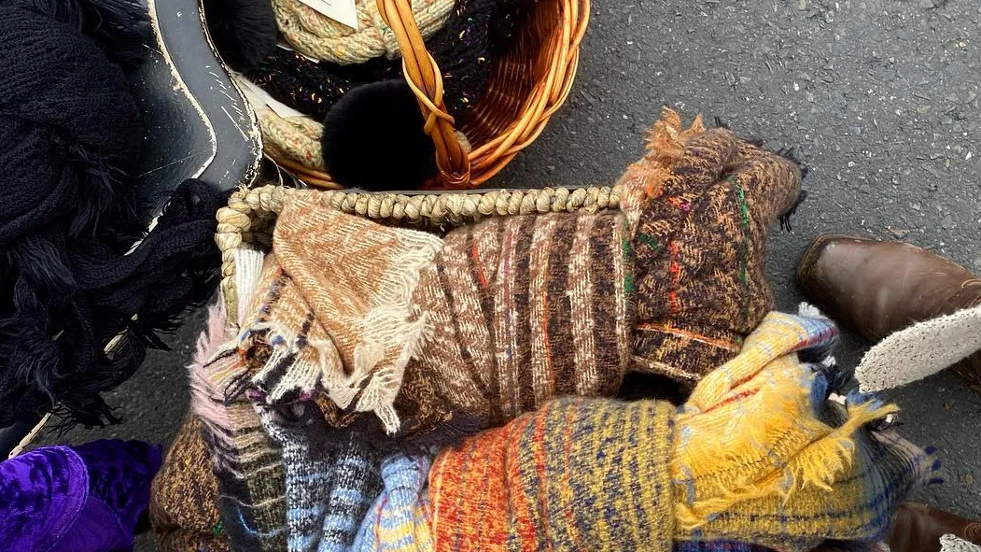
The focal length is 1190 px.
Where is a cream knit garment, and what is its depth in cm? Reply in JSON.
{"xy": [370, 29], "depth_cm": 113.9}
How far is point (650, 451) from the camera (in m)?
0.85
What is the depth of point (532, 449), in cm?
86.0
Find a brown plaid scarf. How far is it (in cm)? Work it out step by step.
Location: (523, 294)
Endpoints: (245, 359), (790, 209)
Size in pixels = √((790 - 245)² + (359 - 209)²) = 565 px
Actual size ≈ 43.8 cm
Distance = focal length · actual size / size in pixels = 1190 · 43.8 / 565 = 92.3 cm
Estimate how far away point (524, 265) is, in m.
0.91
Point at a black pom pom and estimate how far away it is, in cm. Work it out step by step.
Location: (378, 139)
Endpoints: (343, 96), (417, 188)
Size in pixels = √((417 - 343)² + (188 - 96)²) = 118 px
Actual size ≈ 10.3 cm
Distance = focal length · actual size / size in pixels = 1190 · 10.3 / 118 = 103.9 cm
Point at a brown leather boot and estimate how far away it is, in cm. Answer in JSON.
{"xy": [914, 298], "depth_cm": 114.0}
